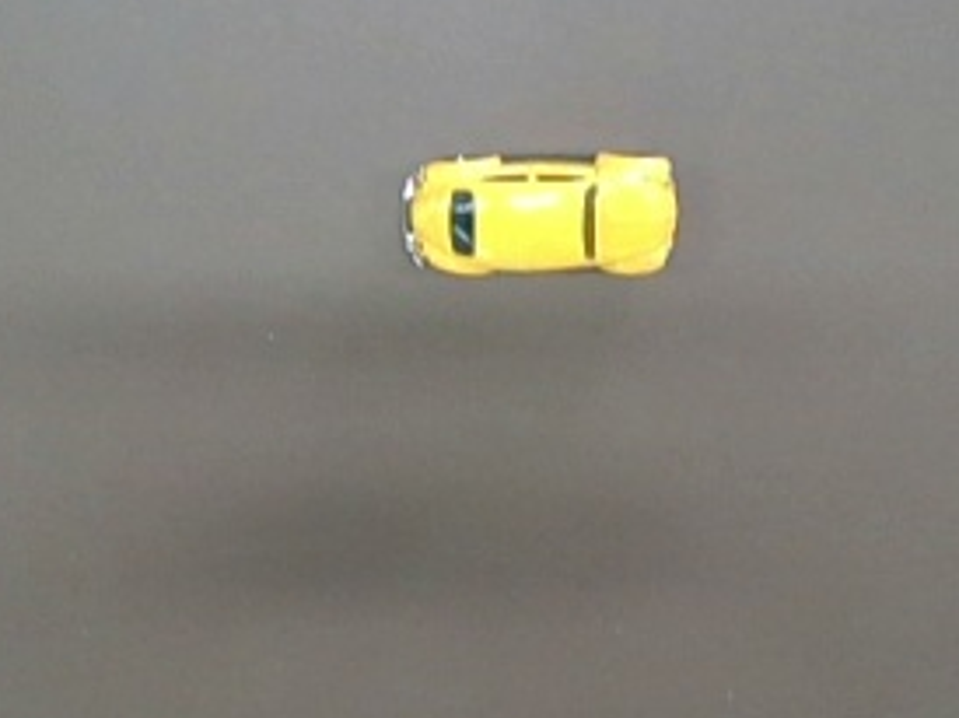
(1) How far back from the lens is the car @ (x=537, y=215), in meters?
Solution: 0.527 m
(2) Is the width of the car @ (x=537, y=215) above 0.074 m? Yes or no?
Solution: no
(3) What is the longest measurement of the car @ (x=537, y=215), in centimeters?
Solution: 10.8 cm
